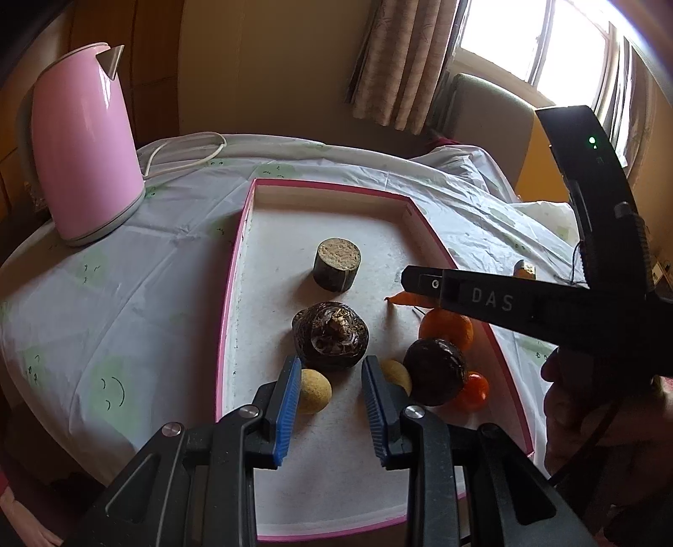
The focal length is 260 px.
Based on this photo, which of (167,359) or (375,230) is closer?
(167,359)

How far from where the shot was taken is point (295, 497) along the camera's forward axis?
107 mm

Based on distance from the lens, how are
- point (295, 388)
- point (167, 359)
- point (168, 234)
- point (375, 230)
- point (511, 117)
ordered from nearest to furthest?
point (295, 388) < point (167, 359) < point (168, 234) < point (375, 230) < point (511, 117)

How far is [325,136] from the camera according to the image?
1.142 meters

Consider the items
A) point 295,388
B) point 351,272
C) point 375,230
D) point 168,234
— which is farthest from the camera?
point 375,230

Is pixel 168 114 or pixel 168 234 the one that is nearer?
pixel 168 234

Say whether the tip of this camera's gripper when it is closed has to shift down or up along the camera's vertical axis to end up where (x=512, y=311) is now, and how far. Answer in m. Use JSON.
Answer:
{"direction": "up", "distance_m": 0.029}

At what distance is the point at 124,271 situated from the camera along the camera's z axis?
18.8cm

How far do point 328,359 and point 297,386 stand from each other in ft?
0.139

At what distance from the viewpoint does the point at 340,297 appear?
0.206 m

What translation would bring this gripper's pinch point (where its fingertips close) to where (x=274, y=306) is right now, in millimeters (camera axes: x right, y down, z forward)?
(-41, -25, 57)

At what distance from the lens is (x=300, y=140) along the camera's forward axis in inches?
16.12

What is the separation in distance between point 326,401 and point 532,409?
0.621ft

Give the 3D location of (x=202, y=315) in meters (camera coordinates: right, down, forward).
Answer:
(-0.094, 0.016, 0.174)

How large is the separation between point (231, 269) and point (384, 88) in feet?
3.451

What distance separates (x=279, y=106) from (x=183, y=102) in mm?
662

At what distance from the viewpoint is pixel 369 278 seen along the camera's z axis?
226 millimetres

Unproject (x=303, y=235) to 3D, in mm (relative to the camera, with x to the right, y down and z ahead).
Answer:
(-26, -57, 248)

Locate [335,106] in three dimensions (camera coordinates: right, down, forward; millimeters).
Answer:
(22, -909, 1013)

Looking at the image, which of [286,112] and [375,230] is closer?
[375,230]

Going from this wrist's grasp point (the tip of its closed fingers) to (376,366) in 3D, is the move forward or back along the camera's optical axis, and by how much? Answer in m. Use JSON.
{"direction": "back", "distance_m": 0.021}

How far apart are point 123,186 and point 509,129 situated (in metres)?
1.277

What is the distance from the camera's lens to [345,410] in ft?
0.481

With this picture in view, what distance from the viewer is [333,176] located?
0.353 metres

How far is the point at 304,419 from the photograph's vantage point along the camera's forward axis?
0.455 ft

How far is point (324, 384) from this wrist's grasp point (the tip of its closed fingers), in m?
0.015
